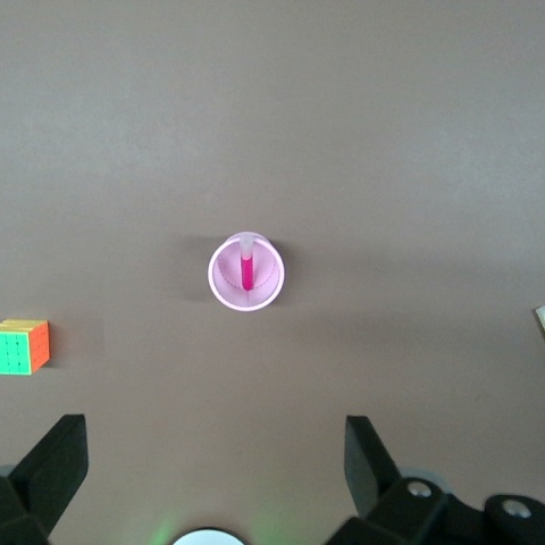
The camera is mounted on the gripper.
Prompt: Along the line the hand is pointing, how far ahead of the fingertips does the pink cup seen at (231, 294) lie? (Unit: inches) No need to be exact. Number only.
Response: 16

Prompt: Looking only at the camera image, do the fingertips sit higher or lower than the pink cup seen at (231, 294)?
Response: lower

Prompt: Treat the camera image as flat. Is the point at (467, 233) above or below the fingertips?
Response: above

